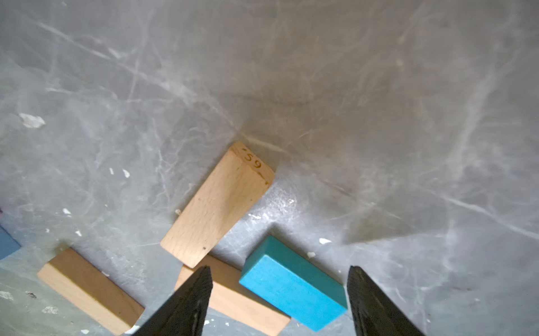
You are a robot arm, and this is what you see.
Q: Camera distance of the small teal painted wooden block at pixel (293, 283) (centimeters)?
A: 10.8 centimeters
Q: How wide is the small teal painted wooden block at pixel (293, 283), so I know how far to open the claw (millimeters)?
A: 33 millimeters
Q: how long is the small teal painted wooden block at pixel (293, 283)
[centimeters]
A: 6.3 centimeters
